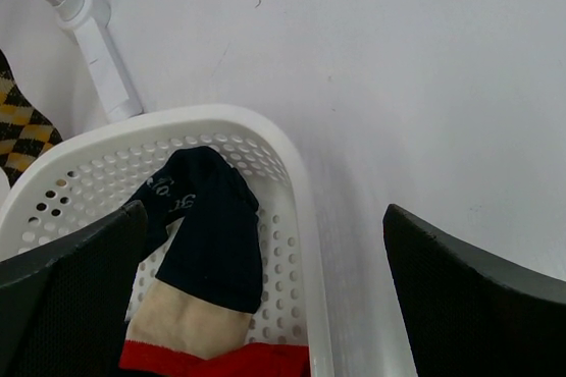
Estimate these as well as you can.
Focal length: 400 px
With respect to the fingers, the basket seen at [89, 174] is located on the left.
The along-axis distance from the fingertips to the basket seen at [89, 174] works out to 0.103 m.
